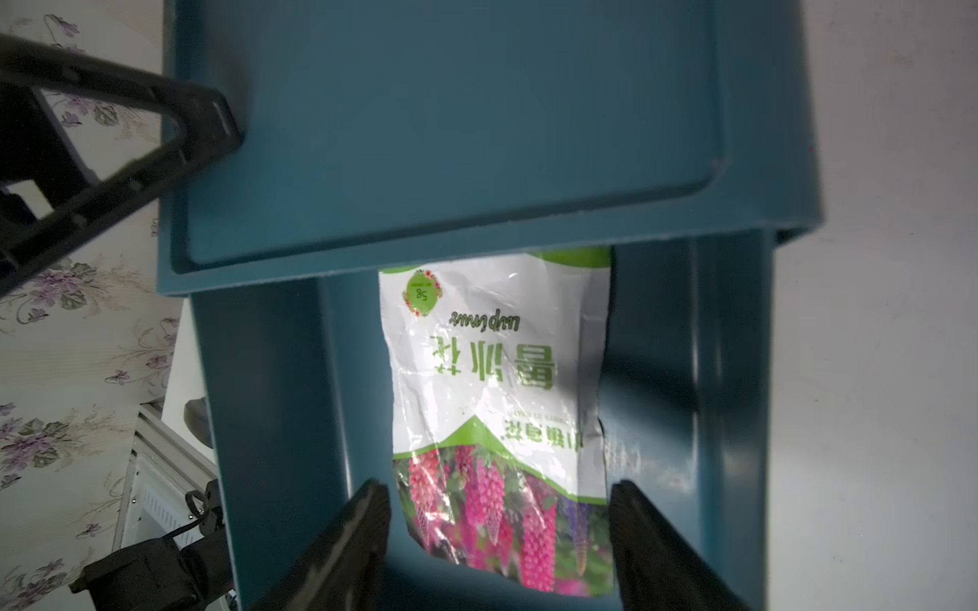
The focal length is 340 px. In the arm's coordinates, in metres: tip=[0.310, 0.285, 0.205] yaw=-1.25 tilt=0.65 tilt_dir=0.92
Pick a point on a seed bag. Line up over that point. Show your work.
Seed bag: at (492, 370)
Spot straight below the gripper: (537, 446)
Error right in the image ≈ -0.018 m
Error up in the image ≈ 0.027 m
Image right, in the arm's axes = (cos(yaw), sin(yaw)) = (cos(-1.25), sin(-1.25)) = (0.315, -0.949)
Image up, in the arm's axes = (-sin(yaw), cos(yaw)) = (0.949, 0.315)
Move = error right * image right + error up * image up = -0.018 * (0.315, -0.949) + 0.027 * (0.949, 0.315) = (0.020, 0.026) m
New position = tip + move = (0.310, 0.285) + (0.020, 0.026) = (0.330, 0.311) m
Distance to move = sqrt(0.020^2 + 0.026^2) = 0.033 m
Lined up already (within 0.02 m)? 0.033 >= 0.02, so no
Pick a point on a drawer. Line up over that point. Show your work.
Drawer: at (275, 396)
Spot straight below the gripper: (537, 446)
Error right in the image ≈ -0.120 m
Error up in the image ≈ 0.013 m
Image right, in the arm's axes = (cos(yaw), sin(yaw)) = (cos(-1.25), sin(-1.25)) = (0.315, -0.949)
Image up, in the arm's axes = (-sin(yaw), cos(yaw)) = (0.949, 0.315)
Move = error right * image right + error up * image up = -0.120 * (0.315, -0.949) + 0.013 * (0.949, 0.315) = (-0.025, 0.118) m
New position = tip + move = (0.310, 0.285) + (-0.025, 0.118) = (0.285, 0.403) m
Distance to move = sqrt((-0.025)^2 + 0.118^2) = 0.121 m
Lined up already (within 0.02 m)? 0.121 >= 0.02, so no
